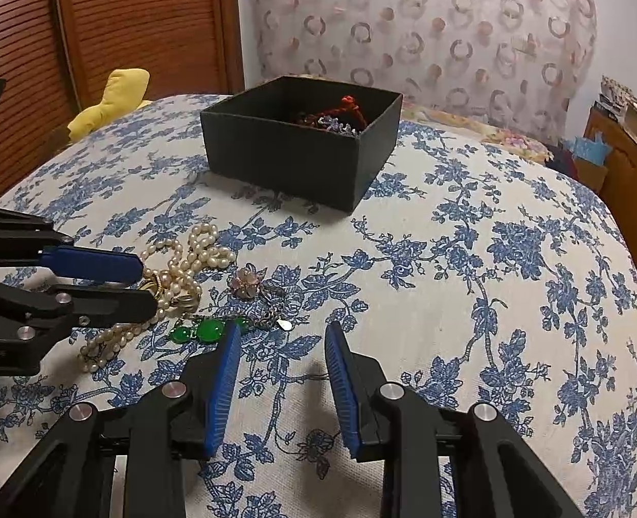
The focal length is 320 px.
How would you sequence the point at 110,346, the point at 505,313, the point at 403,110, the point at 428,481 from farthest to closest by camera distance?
the point at 403,110 → the point at 505,313 → the point at 110,346 → the point at 428,481

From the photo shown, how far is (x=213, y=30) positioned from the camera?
1012 millimetres

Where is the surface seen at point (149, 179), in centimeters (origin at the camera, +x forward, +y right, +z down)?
(24.5, -15.0, -7.2)

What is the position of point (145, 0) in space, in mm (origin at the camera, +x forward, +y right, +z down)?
(653, -536, -860)

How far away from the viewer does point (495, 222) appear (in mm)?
216

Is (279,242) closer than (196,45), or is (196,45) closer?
(279,242)

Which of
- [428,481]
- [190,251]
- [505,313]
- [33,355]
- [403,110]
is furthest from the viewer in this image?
[403,110]

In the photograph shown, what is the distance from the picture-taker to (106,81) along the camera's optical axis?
2.225 ft

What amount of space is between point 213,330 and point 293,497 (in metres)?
0.09

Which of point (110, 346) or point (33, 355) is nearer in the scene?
point (33, 355)

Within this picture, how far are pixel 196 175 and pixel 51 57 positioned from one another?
817 mm

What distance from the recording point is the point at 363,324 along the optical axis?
153 millimetres

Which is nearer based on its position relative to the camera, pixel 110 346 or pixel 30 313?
pixel 30 313

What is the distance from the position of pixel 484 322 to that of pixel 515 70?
6.775 ft

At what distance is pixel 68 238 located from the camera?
13.5cm

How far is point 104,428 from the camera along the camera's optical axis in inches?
2.33

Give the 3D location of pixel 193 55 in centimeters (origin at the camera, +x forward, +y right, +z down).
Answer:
(97.8, -46.9, -80.4)

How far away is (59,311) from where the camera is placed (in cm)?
9.1

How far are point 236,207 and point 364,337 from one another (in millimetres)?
129

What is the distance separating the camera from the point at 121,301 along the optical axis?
124 millimetres

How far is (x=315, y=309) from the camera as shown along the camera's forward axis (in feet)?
0.52

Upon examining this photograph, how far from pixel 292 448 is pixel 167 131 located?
0.36 m

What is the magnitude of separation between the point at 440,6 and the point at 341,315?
2.08 metres
